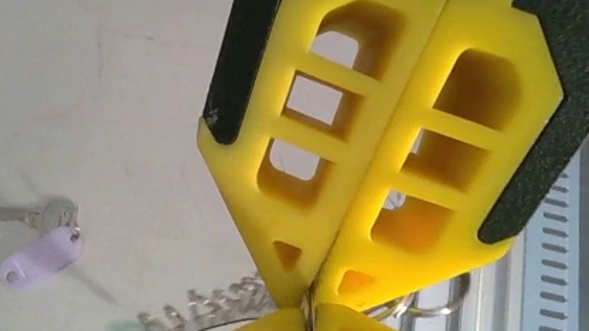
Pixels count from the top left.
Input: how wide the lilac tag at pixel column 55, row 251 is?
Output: approximately 22mm
